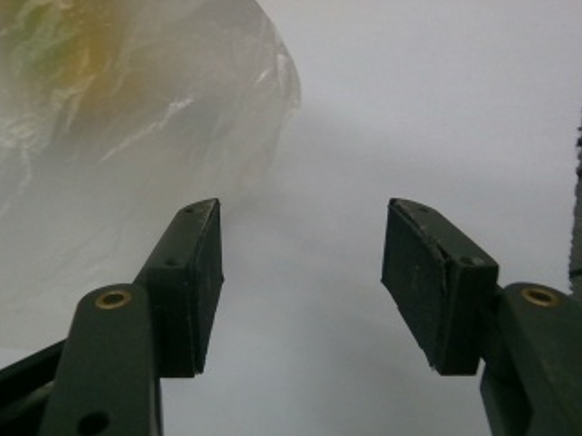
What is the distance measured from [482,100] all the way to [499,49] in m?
0.044

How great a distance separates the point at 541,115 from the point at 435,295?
149mm

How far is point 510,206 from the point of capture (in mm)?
157

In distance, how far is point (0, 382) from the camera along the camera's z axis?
6.1 centimetres

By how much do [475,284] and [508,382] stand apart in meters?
0.017

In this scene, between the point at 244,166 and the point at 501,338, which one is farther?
the point at 244,166

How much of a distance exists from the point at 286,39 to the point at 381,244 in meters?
0.162

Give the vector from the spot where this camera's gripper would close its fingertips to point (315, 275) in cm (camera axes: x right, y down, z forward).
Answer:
(0.4, 1.6, 4.1)

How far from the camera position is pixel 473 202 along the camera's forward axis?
0.160m

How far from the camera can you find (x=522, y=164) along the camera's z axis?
168 millimetres

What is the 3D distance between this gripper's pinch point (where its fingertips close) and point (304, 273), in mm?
45

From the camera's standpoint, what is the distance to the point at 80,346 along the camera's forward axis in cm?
5.9

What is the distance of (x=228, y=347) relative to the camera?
14.1 cm

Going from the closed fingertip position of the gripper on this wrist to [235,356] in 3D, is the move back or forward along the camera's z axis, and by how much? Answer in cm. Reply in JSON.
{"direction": "forward", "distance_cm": 2.6}

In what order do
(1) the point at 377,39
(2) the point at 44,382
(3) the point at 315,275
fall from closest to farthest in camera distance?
(2) the point at 44,382 < (3) the point at 315,275 < (1) the point at 377,39

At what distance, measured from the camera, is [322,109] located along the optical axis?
20.8 centimetres

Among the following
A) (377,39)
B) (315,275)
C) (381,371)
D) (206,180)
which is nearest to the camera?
(381,371)

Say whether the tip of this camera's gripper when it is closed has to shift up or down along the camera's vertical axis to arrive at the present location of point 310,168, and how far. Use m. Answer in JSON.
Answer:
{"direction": "up", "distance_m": 0.030}

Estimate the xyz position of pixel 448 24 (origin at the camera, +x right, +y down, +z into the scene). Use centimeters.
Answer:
(9.3, -11.5, 23.5)

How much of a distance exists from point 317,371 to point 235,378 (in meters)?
0.028

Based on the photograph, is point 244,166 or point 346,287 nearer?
point 346,287

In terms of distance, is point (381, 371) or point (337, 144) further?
point (337, 144)

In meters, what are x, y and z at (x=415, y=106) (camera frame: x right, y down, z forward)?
(0.062, -0.056, 0.198)

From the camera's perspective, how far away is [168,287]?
2.85 inches

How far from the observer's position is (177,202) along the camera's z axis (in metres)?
0.187

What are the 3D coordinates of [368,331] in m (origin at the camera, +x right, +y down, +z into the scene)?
(0.027, 0.039, 0.137)

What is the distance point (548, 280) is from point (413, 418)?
0.068 meters
